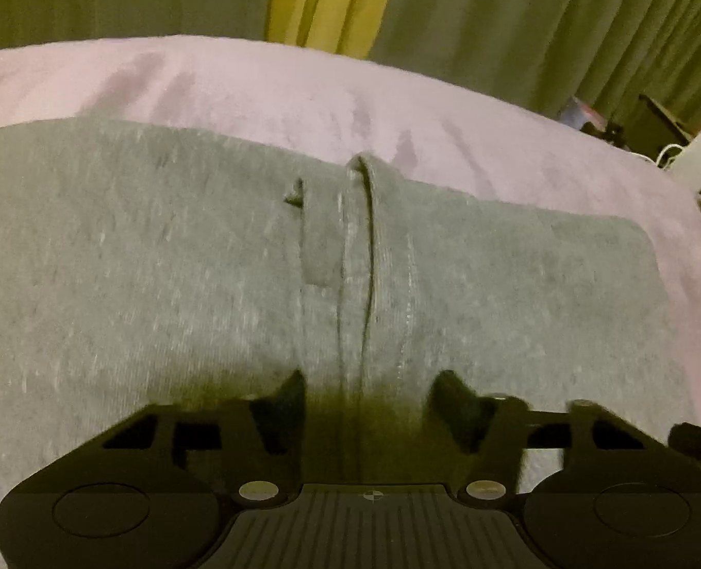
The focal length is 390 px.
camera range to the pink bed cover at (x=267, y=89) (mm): 248
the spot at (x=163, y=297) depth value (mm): 133
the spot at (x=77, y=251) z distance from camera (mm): 133
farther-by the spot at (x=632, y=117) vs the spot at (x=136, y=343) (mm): 892
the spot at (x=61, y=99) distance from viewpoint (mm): 196
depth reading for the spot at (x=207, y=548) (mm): 46
